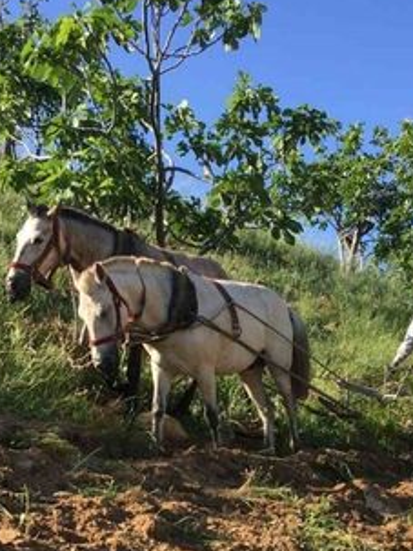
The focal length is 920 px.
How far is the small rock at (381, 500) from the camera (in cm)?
631.2
